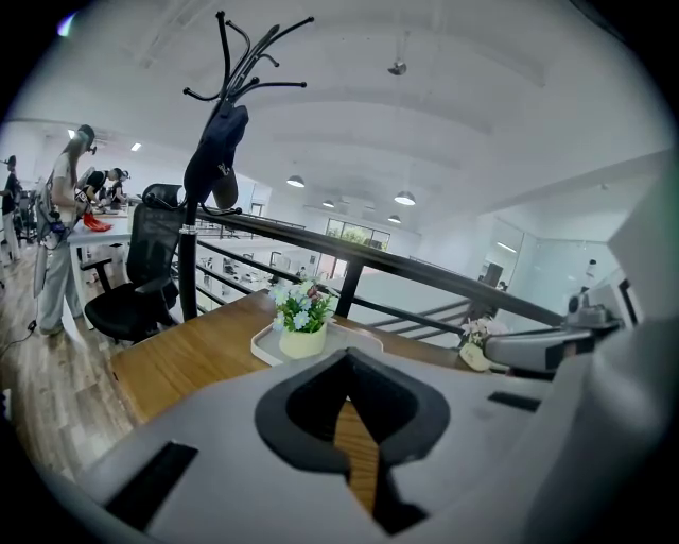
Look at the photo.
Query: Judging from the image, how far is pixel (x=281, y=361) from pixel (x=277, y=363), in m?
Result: around 0.012 metres
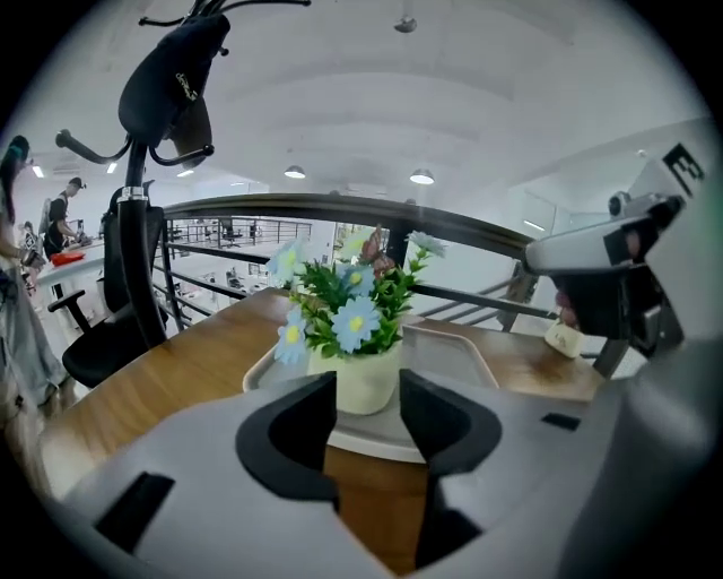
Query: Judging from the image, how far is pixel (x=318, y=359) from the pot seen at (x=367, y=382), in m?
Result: around 0.052 metres
